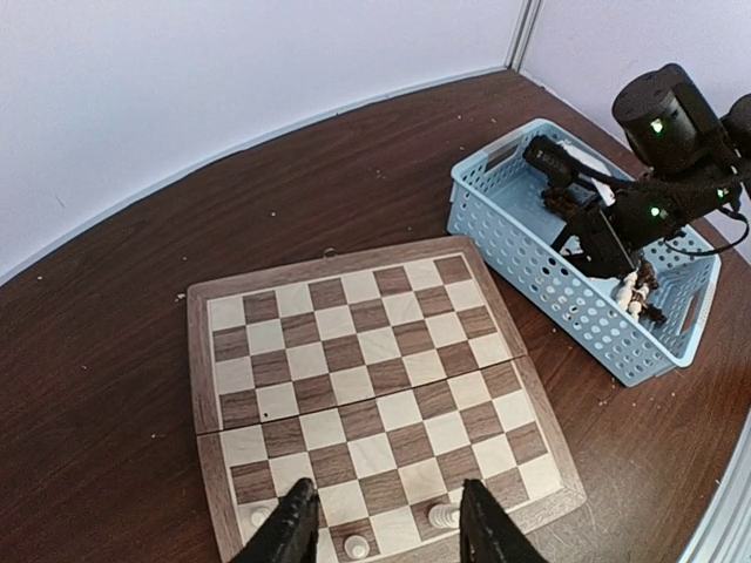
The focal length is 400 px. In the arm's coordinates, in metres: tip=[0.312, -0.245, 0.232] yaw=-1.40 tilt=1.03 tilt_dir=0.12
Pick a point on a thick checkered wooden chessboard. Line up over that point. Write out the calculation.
Thick checkered wooden chessboard: at (360, 374)
Where the gripper would land: (366, 520)
Gap right in the image: about -0.008 m
Gap up in the image: about 0.115 m
Image right, in the arm's axes = (cos(yaw), sin(yaw)) = (cos(-1.40), sin(-1.40)) = (0.170, -0.985)
Image up, in the arm's axes = (-sin(yaw), cos(yaw)) = (0.985, 0.170)
Move = gap right * image right + gap up * image up = -0.008 * (0.170, -0.985) + 0.115 * (0.985, 0.170) = (0.112, 0.027) m
New position = tip + move = (0.312, -0.245) + (0.112, 0.027) = (0.424, -0.218) m
Length of the move = sqrt(0.112^2 + 0.027^2) = 0.115 m
Lined up already (within 0.02 m)? 0.115 >= 0.02, so no
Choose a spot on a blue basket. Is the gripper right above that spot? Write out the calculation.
Blue basket: at (499, 210)
Where the gripper would land: (366, 520)
Gap right in the image: about 0.111 m
Gap up in the image: about 0.252 m
Image right, in the arm's axes = (cos(yaw), sin(yaw)) = (cos(-1.40), sin(-1.40)) = (0.170, -0.985)
Image up, in the arm's axes = (-sin(yaw), cos(yaw)) = (0.985, 0.170)
Move = gap right * image right + gap up * image up = 0.111 * (0.170, -0.985) + 0.252 * (0.985, 0.170) = (0.267, -0.066) m
New position = tip + move = (0.312, -0.245) + (0.267, -0.066) = (0.579, -0.311) m
Length of the move = sqrt(0.267^2 + (-0.066)^2) = 0.275 m
Lined up (within 0.02 m)? 0.275 >= 0.02, so no
